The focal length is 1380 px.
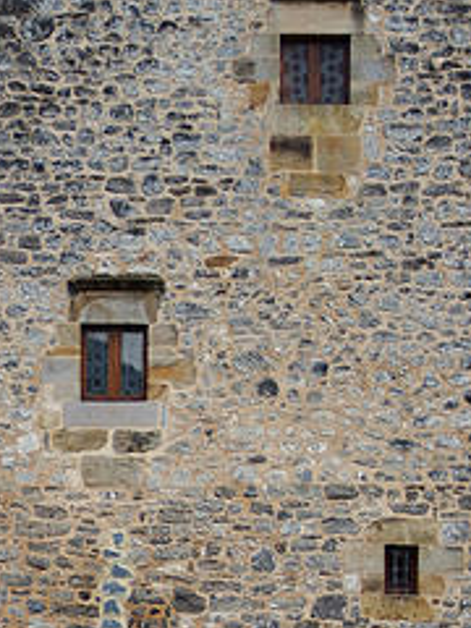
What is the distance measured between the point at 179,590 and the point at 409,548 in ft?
7.92

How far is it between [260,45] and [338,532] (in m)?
5.21

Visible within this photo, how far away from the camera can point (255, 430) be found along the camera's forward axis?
14.4m

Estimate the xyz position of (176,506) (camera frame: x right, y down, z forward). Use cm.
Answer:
(-61, 199, 1429)

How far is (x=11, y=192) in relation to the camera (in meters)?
14.6

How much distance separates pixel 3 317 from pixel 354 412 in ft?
12.5

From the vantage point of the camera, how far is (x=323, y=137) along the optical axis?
48.0 feet

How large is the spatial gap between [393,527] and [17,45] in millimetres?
6452

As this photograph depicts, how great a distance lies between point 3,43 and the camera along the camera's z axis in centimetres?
1475

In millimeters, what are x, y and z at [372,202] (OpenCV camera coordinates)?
(1456, -1177, 14561)

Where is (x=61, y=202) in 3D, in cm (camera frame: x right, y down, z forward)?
(-184, -118, 1460)

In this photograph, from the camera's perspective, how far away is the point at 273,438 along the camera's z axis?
47.1 ft

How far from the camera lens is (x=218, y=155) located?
48.0 feet

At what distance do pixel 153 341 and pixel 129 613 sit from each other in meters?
2.81

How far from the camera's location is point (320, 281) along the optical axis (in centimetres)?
1449

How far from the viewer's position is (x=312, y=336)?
14.4 m

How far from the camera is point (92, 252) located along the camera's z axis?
14.6 meters

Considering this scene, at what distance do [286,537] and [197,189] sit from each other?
3.76 meters
